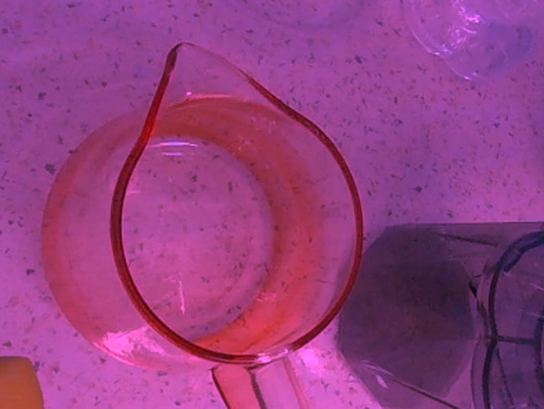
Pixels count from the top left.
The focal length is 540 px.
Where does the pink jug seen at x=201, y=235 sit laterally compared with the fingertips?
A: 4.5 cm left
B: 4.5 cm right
A: 4.5 cm left

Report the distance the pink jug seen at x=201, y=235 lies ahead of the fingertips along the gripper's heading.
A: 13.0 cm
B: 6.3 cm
A: 13.0 cm

